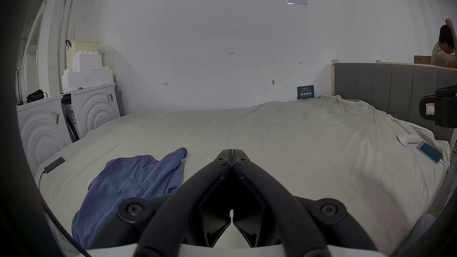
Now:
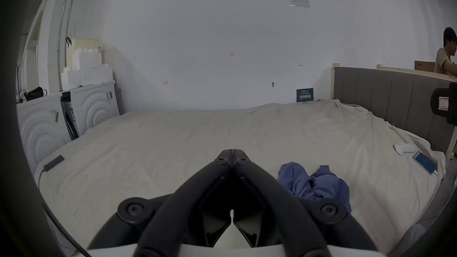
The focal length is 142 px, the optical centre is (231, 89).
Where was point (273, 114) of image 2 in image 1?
[275, 111]
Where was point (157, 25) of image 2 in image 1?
[157, 26]
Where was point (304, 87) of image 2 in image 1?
[305, 85]
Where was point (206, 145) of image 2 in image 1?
[207, 143]
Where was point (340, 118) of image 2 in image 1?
[342, 113]
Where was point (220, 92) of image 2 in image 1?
[221, 91]
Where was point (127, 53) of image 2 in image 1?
[127, 55]
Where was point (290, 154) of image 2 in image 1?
[293, 150]
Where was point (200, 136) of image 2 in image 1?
[202, 134]
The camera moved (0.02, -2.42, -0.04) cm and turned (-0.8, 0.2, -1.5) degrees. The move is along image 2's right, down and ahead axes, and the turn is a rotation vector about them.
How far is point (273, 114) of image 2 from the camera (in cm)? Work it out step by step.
In image 1: (275, 111)
Lens distortion: small
Without the rotation = (275, 111) rotated by (0.8, -0.2, 1.5) degrees = (274, 110)
Disparity in y = 110 - 114 = -4 px, too small to triangulate
Depth ≈ 93.2 cm
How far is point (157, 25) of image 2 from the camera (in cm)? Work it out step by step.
In image 1: (157, 26)
Lens distortion: too large to triangulate
Depth ≈ 114.6 cm
